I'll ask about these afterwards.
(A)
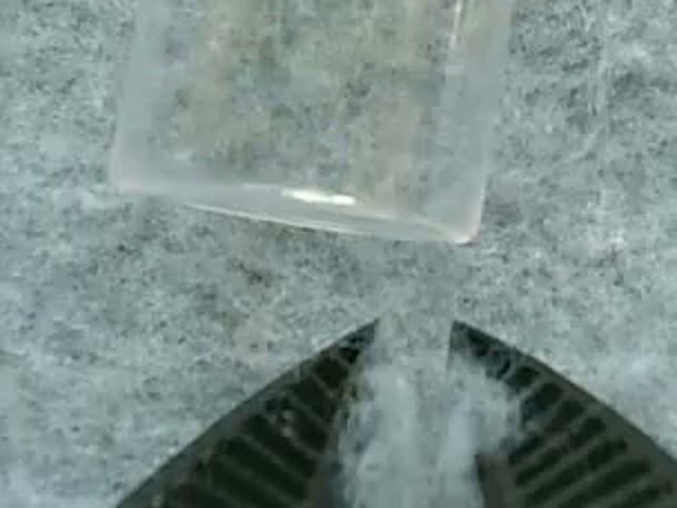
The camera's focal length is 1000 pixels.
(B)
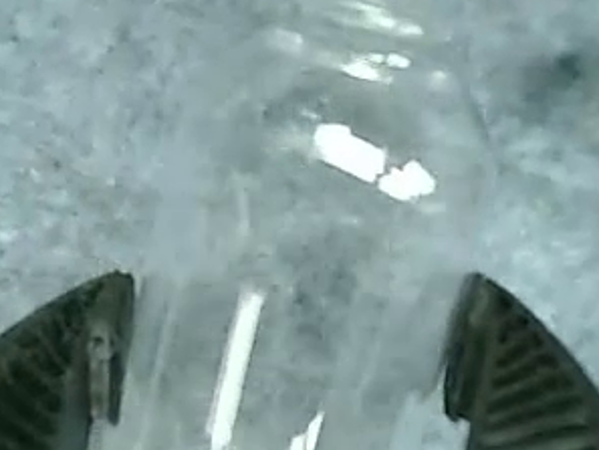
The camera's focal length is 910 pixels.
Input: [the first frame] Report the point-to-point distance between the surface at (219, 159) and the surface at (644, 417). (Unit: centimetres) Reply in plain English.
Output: The distance separating the surface at (219, 159) and the surface at (644, 417) is roughly 6.6 centimeters.
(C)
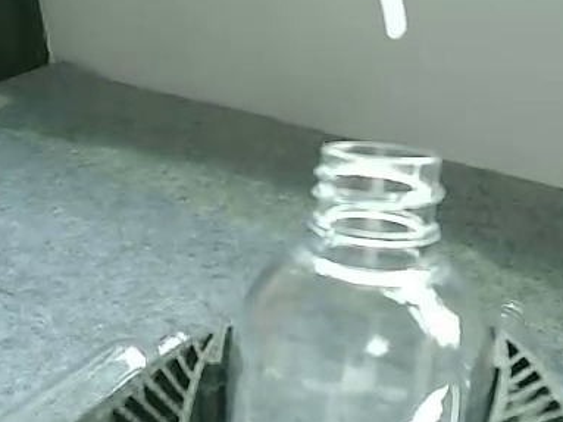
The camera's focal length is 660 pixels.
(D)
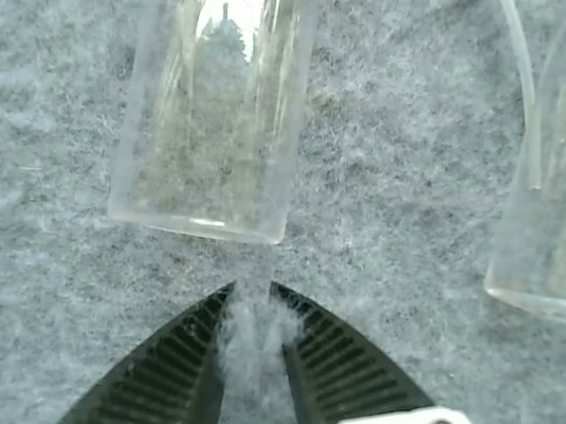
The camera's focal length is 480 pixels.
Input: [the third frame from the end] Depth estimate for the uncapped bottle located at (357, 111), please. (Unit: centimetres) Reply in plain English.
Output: Along the camera's viewing axis, the uncapped bottle located at (357, 111) is 12.3 centimeters out.
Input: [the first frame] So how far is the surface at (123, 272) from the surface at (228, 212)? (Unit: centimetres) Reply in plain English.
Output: The real-world distance between the surface at (123, 272) and the surface at (228, 212) is approximately 1.6 centimeters.
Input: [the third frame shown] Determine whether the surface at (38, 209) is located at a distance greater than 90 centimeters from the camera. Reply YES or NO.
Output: NO
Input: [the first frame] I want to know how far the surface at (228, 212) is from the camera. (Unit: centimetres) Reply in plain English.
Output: The surface at (228, 212) is at a depth of 13.7 centimeters.
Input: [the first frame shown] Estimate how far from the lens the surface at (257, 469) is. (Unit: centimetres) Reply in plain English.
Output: The depth at the surface at (257, 469) is 10.4 centimeters.
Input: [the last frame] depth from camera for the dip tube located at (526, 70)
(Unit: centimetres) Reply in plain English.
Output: Relative to the camera, the dip tube located at (526, 70) sits at a depth of 13.8 centimeters.
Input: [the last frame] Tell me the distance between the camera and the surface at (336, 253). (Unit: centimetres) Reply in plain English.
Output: From the lens, the surface at (336, 253) is about 13.4 centimeters away.
